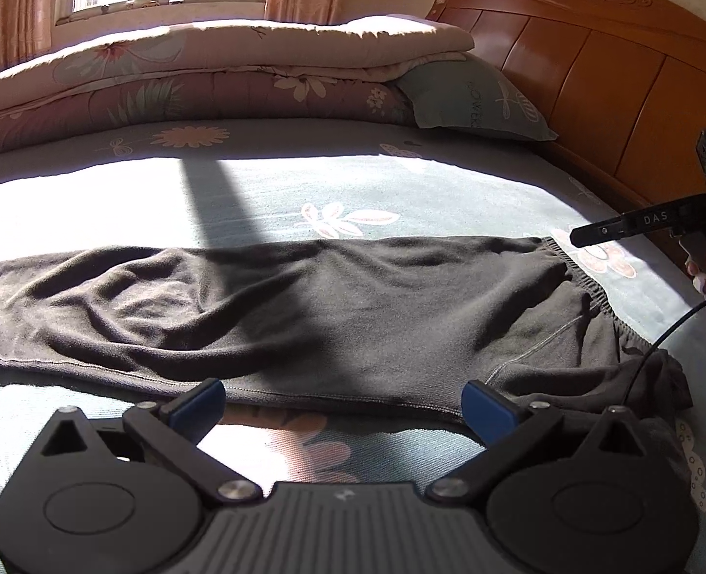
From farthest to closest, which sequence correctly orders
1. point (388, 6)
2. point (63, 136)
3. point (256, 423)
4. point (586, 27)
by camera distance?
point (388, 6) → point (586, 27) → point (63, 136) → point (256, 423)

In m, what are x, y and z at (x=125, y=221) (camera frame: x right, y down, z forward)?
(-0.257, -0.074, 0.349)

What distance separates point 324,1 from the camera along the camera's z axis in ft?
5.687

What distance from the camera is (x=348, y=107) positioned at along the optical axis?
77.7 centimetres

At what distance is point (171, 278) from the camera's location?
298 mm

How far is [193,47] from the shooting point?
0.597 metres

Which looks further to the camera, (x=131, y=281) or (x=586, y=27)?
(x=586, y=27)

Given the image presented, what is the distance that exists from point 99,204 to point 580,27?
4.020 ft

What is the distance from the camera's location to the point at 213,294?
0.953 feet

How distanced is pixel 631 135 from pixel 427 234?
68.9 centimetres

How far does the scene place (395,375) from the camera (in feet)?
0.822

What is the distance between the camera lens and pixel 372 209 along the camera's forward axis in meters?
0.446

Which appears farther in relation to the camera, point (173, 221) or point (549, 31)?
point (549, 31)

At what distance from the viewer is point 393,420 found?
0.751 feet

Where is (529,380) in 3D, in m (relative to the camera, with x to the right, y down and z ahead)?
(0.135, 0.071, 0.248)

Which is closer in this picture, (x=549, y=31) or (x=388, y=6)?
(x=549, y=31)

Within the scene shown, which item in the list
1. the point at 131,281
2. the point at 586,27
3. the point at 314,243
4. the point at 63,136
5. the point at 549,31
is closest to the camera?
the point at 131,281

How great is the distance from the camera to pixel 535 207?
0.574m

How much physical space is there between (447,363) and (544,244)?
27.7 cm

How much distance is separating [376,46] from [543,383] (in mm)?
827

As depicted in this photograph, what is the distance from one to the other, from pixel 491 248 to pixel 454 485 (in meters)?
0.396

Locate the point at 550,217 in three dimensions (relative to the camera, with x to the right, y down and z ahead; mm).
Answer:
(339, -121, 554)

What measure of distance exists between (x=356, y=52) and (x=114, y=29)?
6.346 ft
